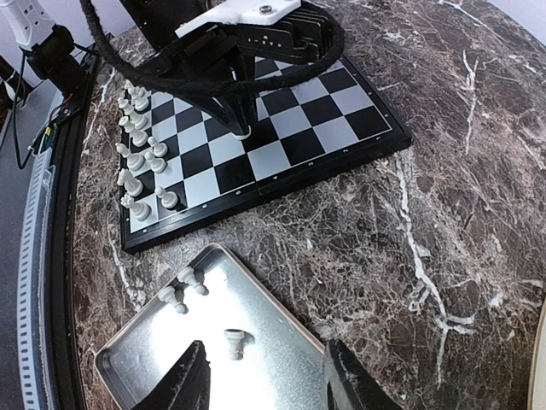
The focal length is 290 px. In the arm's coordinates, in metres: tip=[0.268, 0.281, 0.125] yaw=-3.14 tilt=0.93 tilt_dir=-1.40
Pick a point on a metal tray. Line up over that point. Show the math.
Metal tray: pixel (277, 376)
Spot straight below the gripper: (303, 347)
Error right in the picture: about -0.019 m
Error up in the picture: about -0.022 m
Picture right, in the arm's axes = (cos(yaw), sin(yaw)) = (cos(-3.14), sin(-3.14)) = (-1.000, -0.002)
Picture up, in the arm's axes = (-sin(yaw), cos(yaw)) = (0.002, -1.000)
Move = error right * picture right + error up * picture up = -0.019 * (-1.000, -0.002) + (-0.022) * (0.002, -1.000) = (0.019, 0.022) m
Goal = tip + move = (0.268, 0.281) + (0.019, 0.022) = (0.287, 0.303) m
Distance to move = sqrt(0.019^2 + 0.022^2) = 0.029 m
Lined up to begin with (within 0.02 m)? 0.029 >= 0.02, so no
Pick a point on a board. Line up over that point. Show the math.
Board: pixel (319, 128)
Spot straight below the gripper: (303, 347)
Error right in the picture: about 0.027 m
Error up in the picture: about 0.179 m
Picture right, in the arm's axes = (cos(yaw), sin(yaw)) = (cos(-3.14), sin(-3.14)) = (-1.000, -0.002)
Picture up, in the arm's axes = (-sin(yaw), cos(yaw)) = (0.002, -1.000)
Move = error right * picture right + error up * picture up = 0.027 * (-1.000, -0.002) + 0.179 * (0.002, -1.000) = (-0.027, -0.179) m
Goal = tip + move = (0.268, 0.281) + (-0.027, -0.179) = (0.241, 0.102) m
Distance to move = sqrt((-0.027)^2 + (-0.179)^2) = 0.181 m
Lined up to begin with (within 0.02 m)? 0.181 >= 0.02, so no
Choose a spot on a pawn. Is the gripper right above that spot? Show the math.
Pawn: pixel (158, 164)
Spot straight below the gripper: (303, 347)
Error right in the picture: about -0.132 m
Error up in the picture: about 0.166 m
Picture right, in the arm's axes = (cos(yaw), sin(yaw)) = (cos(-3.14), sin(-3.14)) = (-1.000, -0.002)
Picture up, in the arm's axes = (-sin(yaw), cos(yaw)) = (0.002, -1.000)
Move = error right * picture right + error up * picture up = -0.132 * (-1.000, -0.002) + 0.166 * (0.002, -1.000) = (0.132, -0.166) m
Goal = tip + move = (0.268, 0.281) + (0.132, -0.166) = (0.400, 0.115) m
Distance to move = sqrt(0.132^2 + (-0.166)^2) = 0.212 m
Lined up (within 0.02 m)? 0.212 >= 0.02, so no
